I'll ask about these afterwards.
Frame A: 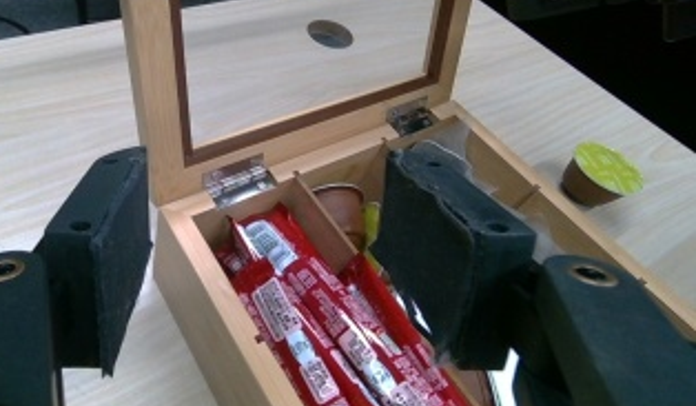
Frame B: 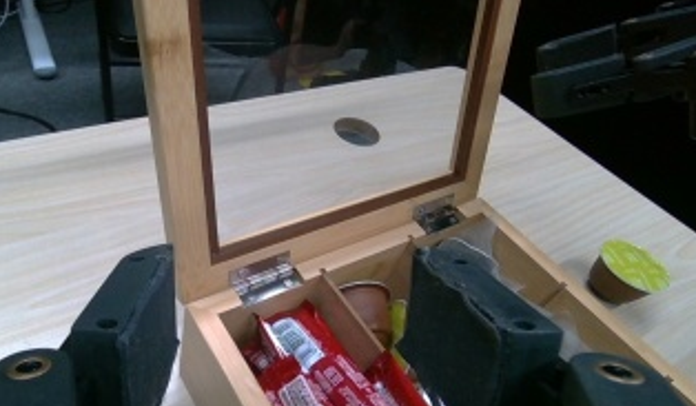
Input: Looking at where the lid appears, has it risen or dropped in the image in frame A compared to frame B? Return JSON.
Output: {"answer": "risen"}
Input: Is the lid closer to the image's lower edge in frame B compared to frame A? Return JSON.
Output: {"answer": "yes"}
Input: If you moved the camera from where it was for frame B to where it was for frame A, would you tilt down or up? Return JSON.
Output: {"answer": "down"}
